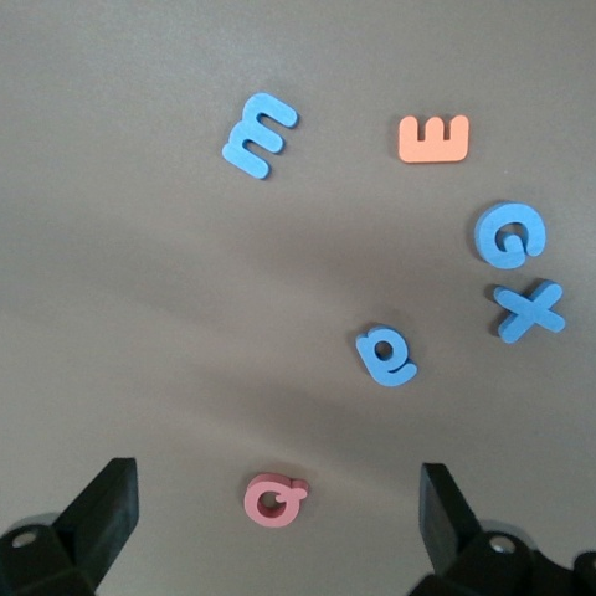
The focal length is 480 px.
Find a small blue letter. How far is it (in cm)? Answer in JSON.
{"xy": [392, 371], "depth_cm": 25.7}
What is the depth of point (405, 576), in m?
0.298
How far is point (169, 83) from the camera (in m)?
0.231
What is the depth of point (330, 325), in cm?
25.8
